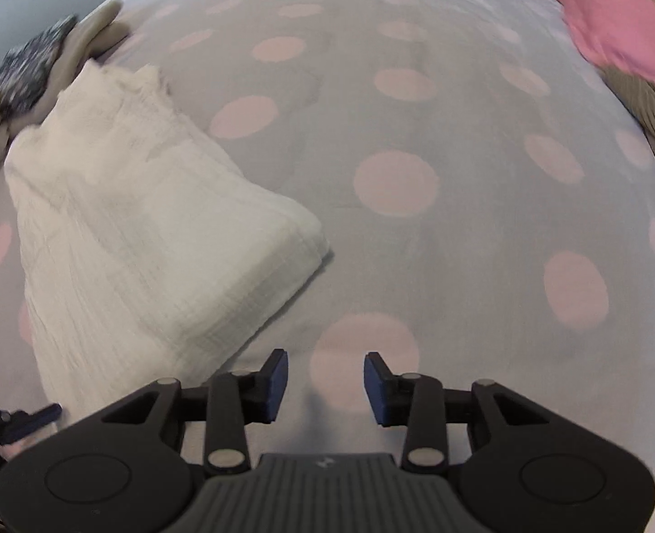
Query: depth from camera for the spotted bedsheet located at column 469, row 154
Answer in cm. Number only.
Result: 30.6
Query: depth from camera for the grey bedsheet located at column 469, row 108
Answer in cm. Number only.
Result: 33.4
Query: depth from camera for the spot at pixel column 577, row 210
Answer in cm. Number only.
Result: 27.4
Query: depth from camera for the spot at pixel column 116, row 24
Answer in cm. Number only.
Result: 46.1
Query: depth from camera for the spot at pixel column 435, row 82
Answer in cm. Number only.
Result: 35.7
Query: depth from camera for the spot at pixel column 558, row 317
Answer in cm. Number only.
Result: 23.4
